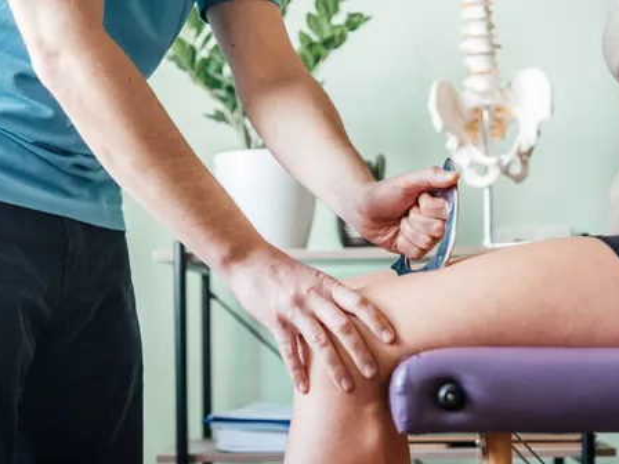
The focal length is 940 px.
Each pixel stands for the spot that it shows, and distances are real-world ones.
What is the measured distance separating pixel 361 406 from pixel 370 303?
9 centimetres

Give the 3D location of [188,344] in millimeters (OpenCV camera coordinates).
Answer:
(-266, 248, 2082)

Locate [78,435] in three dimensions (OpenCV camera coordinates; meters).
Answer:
(-0.25, 0.22, 1.03)

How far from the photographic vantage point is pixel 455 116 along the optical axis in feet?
5.91

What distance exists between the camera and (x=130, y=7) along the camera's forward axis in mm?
985

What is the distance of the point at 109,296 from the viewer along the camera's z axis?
1.03m

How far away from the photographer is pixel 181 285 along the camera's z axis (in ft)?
5.63

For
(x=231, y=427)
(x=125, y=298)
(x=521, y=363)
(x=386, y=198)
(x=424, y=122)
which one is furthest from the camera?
(x=424, y=122)

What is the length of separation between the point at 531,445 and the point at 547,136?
0.70m

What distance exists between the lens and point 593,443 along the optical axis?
5.40 feet

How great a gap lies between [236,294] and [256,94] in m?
0.37

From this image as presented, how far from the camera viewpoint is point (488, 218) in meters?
1.83

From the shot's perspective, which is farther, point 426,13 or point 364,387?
point 426,13

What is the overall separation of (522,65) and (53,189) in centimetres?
135

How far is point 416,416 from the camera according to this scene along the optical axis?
0.73 meters

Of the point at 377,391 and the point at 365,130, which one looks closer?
the point at 377,391

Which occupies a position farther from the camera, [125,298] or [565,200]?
[565,200]

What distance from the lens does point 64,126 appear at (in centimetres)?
95

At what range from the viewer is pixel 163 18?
103 cm

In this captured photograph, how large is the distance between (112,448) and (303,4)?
1.29 metres

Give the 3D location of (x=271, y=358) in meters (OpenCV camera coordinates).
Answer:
(-0.08, 0.28, 2.07)

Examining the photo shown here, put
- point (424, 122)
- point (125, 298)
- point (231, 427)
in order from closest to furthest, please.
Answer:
point (125, 298)
point (231, 427)
point (424, 122)

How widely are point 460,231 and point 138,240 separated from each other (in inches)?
28.2
